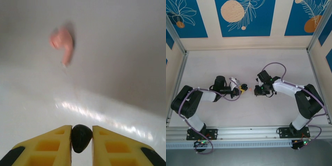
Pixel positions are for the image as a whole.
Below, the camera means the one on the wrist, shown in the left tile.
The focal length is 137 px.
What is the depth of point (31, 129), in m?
0.169
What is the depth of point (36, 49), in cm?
14.1
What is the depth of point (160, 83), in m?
0.104
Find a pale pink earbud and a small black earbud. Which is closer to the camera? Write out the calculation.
Pale pink earbud: pixel (63, 43), depth ≈ 11.6 cm
Small black earbud: pixel (81, 139), depth ≈ 8.1 cm
Comparison: 8.1 < 11.6
Closer to the camera: small black earbud
